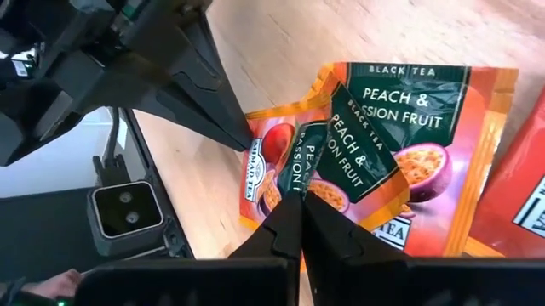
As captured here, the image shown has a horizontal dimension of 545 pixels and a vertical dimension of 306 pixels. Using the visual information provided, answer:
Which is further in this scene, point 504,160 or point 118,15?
point 118,15

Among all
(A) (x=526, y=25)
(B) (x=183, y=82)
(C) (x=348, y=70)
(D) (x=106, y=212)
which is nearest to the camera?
(A) (x=526, y=25)

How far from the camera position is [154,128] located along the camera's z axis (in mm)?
246

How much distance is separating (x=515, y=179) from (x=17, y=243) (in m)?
2.014

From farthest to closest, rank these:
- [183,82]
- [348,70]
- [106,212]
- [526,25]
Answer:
[106,212], [183,82], [348,70], [526,25]

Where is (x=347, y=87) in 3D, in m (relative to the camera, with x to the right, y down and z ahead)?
(0.028, -0.026, 0.109)

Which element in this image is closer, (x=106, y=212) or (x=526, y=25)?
(x=526, y=25)

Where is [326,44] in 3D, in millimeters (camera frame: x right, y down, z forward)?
(22, -48, 122)

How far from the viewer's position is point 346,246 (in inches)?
2.46

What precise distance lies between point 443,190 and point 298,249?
5.6 centimetres

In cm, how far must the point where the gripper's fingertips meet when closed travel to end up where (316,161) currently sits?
1.7

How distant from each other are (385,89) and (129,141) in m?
0.253

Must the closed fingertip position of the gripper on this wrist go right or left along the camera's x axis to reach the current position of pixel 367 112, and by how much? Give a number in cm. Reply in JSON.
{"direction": "right", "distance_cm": 2.3}

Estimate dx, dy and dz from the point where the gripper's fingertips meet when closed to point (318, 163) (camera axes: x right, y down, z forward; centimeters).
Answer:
(0.7, -1.4, 0.7)

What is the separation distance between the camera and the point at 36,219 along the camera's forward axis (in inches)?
62.38

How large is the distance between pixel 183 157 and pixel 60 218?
193.4 centimetres

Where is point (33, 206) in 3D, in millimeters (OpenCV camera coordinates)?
(-1460, 323, 1646)

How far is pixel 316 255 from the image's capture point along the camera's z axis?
0.256ft

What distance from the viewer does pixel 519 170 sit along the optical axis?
0.077m

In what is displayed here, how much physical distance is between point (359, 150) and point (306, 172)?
24 millimetres

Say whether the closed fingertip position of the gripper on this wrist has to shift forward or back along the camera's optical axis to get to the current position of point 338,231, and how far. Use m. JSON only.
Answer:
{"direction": "back", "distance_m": 0.039}

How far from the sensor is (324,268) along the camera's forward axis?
0.071 meters

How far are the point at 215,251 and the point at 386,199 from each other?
0.133 metres

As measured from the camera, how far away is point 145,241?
0.212m

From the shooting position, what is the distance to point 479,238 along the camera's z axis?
8.4 centimetres

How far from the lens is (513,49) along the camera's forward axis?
0.261 feet
